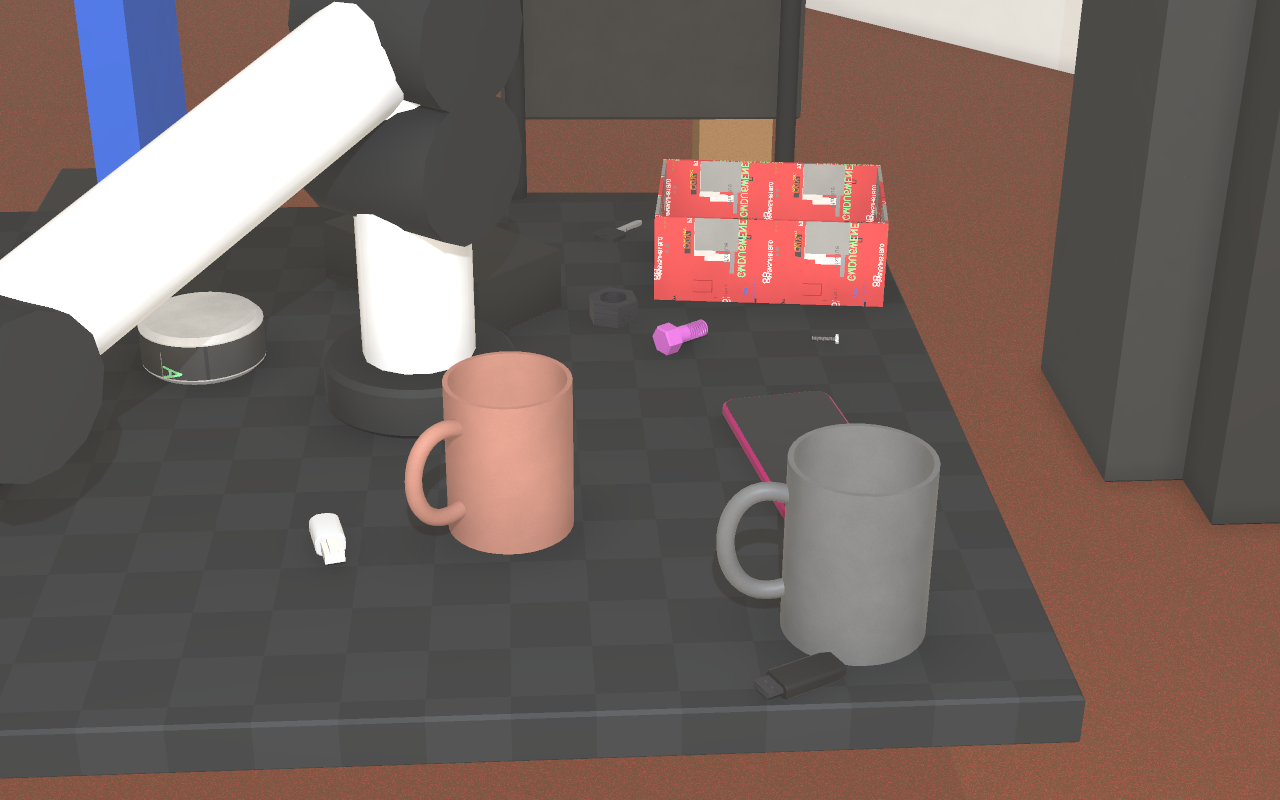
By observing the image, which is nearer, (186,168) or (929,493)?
(929,493)

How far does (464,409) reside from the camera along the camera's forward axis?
1073 mm

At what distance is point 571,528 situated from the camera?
3.718 ft

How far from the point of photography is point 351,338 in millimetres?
1285

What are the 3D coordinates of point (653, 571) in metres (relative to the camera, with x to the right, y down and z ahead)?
(0.008, 0.098, 1.093)

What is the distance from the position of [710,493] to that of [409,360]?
8.56 inches

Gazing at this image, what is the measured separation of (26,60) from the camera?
4.83 metres

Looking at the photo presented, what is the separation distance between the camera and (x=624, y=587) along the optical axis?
1.08 m

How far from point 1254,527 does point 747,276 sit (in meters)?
1.66

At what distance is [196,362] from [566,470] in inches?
12.59

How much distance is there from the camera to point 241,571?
1.09 metres

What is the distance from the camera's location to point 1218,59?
2638mm

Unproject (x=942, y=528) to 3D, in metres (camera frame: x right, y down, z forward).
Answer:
(0.180, 0.076, 1.138)

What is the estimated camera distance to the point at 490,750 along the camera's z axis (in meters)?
0.98

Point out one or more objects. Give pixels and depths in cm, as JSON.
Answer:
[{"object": "bolt", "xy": [676, 336], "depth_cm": 134.1}, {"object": "can", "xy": [203, 338], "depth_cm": 128.5}]

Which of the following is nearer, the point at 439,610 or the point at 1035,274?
the point at 439,610

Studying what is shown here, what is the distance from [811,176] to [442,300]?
1.323 feet

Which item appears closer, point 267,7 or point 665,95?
point 665,95
